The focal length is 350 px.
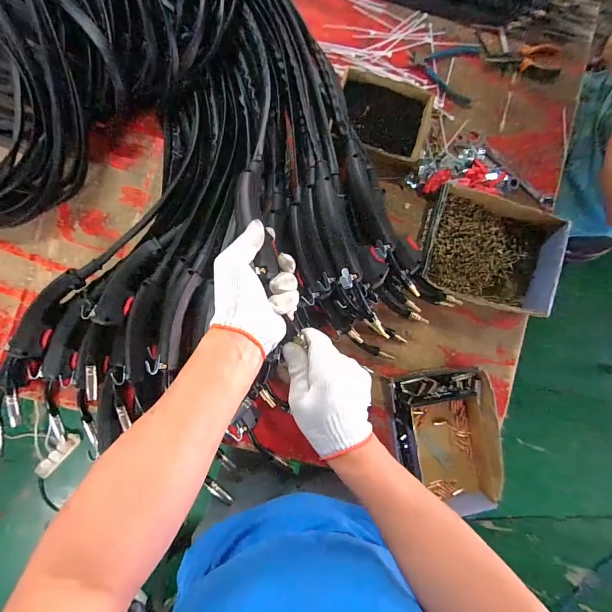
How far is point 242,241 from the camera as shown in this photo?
15.02 inches

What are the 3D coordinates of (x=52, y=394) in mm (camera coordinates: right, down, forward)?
(-440, 153, 606)

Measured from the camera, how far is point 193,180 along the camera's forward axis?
594mm

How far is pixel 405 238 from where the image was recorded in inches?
23.75

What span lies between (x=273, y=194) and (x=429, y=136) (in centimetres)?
34.6

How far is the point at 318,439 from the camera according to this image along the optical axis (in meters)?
0.389

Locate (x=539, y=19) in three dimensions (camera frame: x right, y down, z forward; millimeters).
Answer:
(463, -568, 692)

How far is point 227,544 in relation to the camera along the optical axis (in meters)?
0.466

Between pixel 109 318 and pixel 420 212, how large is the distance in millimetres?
587

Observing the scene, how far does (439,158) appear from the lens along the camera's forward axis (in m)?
0.676

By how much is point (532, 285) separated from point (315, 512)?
1.908ft

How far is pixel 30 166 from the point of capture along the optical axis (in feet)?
1.910

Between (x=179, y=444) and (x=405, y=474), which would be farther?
(x=405, y=474)

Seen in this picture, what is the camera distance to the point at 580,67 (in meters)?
0.724

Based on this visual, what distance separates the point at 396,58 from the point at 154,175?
52.0 cm

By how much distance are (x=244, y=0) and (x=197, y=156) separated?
295 millimetres

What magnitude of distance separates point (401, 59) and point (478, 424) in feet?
2.333

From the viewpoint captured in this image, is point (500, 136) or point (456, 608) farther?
point (500, 136)

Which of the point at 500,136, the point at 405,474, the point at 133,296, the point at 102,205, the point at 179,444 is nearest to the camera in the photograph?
the point at 179,444

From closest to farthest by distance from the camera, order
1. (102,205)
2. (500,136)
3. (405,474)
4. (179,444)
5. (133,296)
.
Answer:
(179,444), (405,474), (133,296), (102,205), (500,136)

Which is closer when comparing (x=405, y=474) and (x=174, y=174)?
(x=405, y=474)

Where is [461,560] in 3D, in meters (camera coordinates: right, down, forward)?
(0.152, 0.248, 0.341)

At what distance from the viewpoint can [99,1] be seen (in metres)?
0.561
